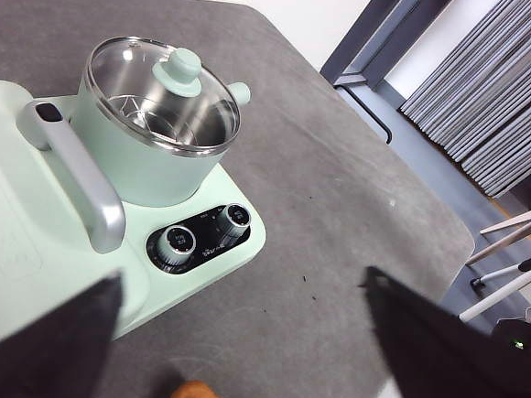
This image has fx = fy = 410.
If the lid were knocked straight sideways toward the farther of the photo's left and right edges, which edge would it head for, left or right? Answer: right
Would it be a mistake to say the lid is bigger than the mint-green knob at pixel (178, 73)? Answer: no
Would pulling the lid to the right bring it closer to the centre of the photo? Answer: yes
